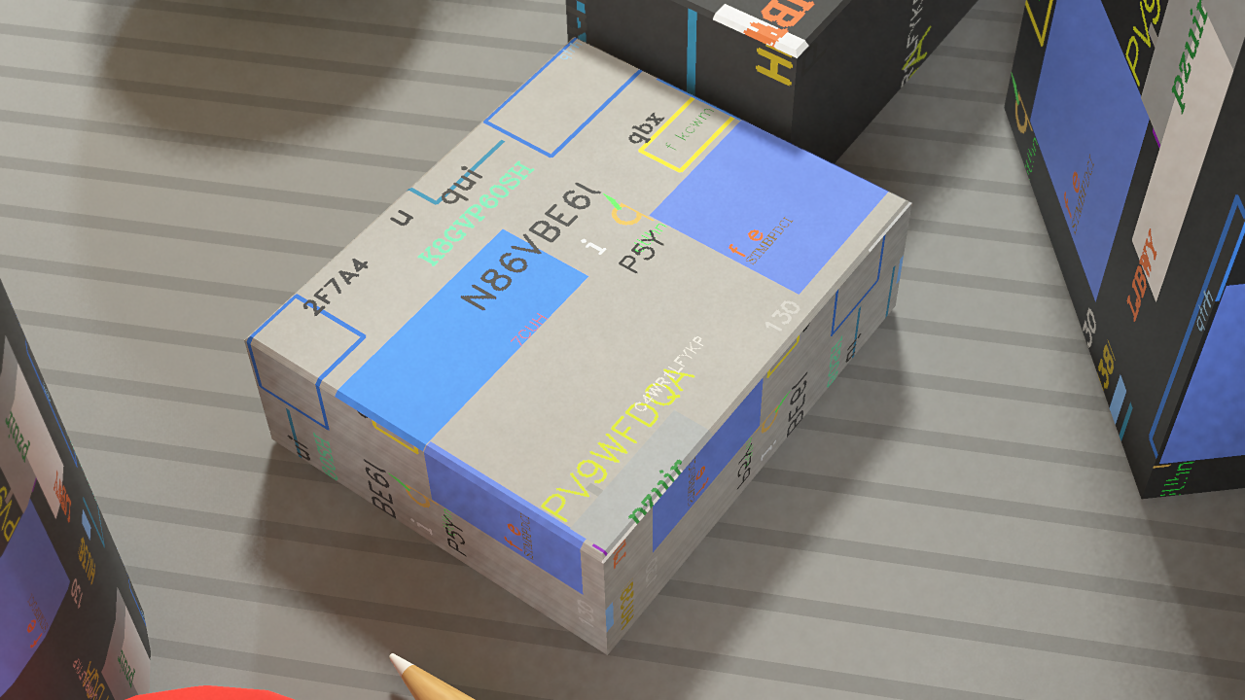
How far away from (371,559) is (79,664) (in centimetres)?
6.0

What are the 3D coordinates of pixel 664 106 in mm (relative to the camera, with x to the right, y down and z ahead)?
(7, -41, 312)

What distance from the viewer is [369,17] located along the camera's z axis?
14.50 inches

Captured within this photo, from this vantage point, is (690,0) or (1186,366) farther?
(690,0)

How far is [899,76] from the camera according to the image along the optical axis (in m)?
0.35

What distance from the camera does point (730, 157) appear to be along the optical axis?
0.30 metres

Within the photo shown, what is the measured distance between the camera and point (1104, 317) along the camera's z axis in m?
0.30

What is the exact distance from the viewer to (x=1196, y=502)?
11.58 inches

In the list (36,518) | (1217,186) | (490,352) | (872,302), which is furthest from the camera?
(872,302)

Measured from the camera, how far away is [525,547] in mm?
270

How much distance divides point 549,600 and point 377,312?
0.05m

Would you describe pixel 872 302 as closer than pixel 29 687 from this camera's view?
No

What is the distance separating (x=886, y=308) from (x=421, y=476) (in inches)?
3.51

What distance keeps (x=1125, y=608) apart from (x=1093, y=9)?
95 millimetres

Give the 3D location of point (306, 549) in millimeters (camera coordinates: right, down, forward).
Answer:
(-50, 32, 291)

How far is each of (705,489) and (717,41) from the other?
79 millimetres

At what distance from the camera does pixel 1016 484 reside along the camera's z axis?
0.973 feet

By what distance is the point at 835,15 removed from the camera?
0.31 metres

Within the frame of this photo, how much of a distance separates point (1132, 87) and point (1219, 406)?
0.164 ft

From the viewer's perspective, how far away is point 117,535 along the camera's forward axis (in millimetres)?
293

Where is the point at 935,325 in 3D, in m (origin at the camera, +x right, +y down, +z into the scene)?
(0.054, -0.004, 0.317)

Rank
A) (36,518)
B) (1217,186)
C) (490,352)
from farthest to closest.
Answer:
1. (490,352)
2. (1217,186)
3. (36,518)

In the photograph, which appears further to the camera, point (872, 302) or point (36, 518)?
point (872, 302)
